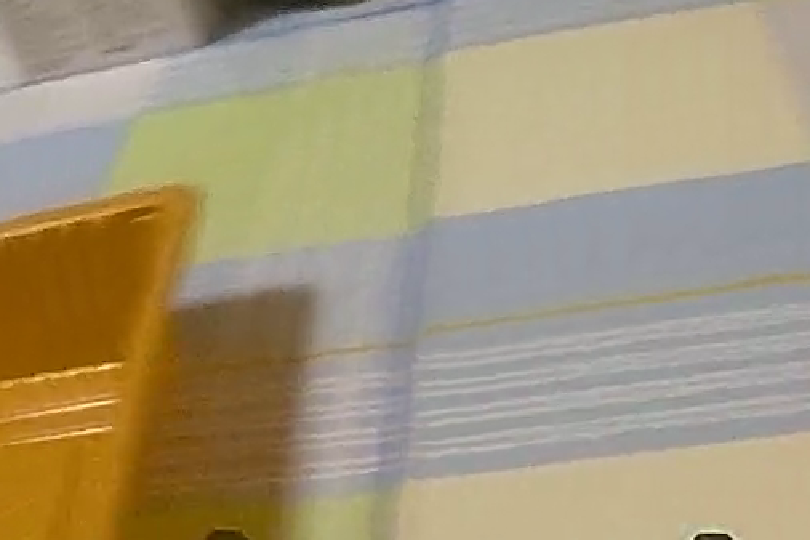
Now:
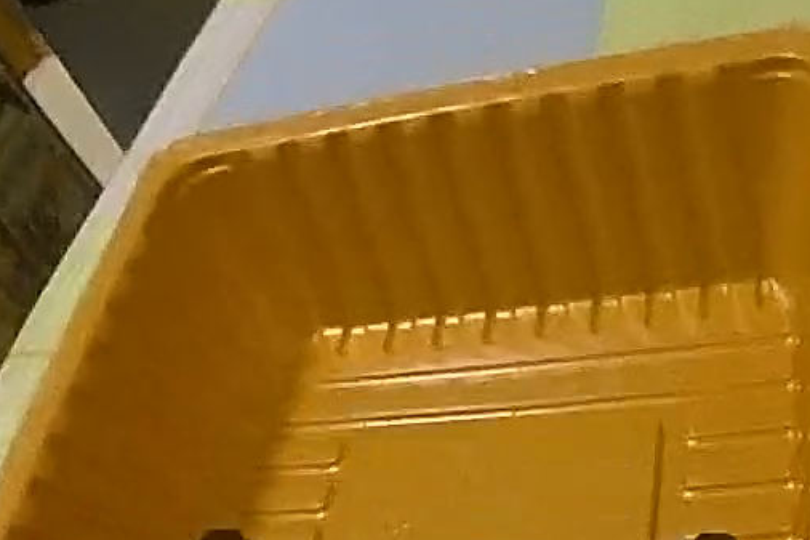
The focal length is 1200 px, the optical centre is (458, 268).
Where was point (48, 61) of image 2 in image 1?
out of view
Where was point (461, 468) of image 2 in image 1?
out of view
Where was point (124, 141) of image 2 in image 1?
out of view
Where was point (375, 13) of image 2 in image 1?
out of view
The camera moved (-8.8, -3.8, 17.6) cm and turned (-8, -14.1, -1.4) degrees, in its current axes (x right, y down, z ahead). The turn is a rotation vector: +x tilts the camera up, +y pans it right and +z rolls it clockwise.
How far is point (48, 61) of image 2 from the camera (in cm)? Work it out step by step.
In image 1: out of view, so can't triangulate
Depth: about 100.8 cm
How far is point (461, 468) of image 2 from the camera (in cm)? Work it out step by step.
In image 1: out of view, so can't triangulate
Depth: about 32.3 cm
